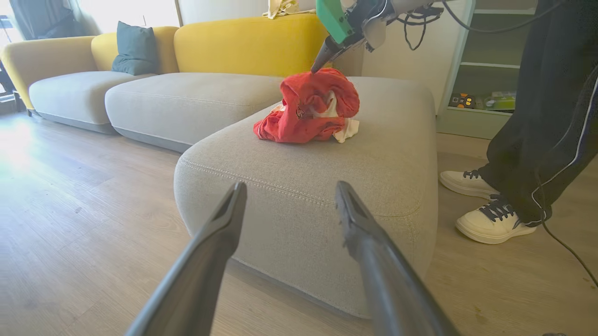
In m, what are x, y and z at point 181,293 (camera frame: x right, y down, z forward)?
(-0.031, 0.035, 0.061)

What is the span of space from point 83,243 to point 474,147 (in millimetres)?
1839

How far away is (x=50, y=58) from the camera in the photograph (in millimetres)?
1829

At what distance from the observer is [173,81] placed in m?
1.213

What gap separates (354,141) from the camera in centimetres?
48.2

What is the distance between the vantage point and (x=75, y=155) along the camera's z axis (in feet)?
4.277

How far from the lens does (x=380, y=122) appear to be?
0.568 m

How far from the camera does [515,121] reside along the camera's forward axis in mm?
707

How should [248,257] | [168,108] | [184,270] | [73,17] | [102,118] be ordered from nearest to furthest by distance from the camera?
[184,270] < [248,257] < [168,108] < [102,118] < [73,17]

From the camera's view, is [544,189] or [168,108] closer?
[544,189]

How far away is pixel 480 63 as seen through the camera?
1251mm

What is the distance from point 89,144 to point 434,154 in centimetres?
185.7

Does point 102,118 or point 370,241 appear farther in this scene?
point 102,118

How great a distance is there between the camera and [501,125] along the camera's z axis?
4.268 feet

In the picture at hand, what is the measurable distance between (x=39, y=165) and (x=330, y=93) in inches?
65.79

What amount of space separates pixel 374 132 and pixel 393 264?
1.605ft

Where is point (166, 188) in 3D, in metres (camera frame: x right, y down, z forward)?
(-0.570, 0.116, 0.997)

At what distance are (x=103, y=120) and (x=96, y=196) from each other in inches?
27.83

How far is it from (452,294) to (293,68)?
3.852 ft

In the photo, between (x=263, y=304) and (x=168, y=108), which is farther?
(x=168, y=108)

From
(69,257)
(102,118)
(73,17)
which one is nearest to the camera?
(69,257)

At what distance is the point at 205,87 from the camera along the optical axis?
3.483ft

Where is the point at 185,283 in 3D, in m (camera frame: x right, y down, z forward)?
(-0.031, 0.034, 0.063)
